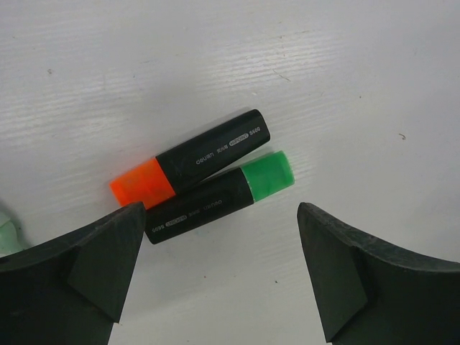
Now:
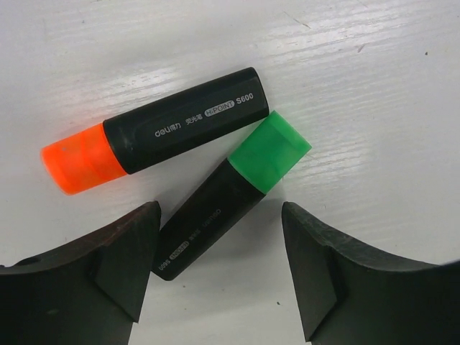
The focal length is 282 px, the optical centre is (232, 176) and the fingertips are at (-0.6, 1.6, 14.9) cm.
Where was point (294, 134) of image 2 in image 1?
[287, 164]
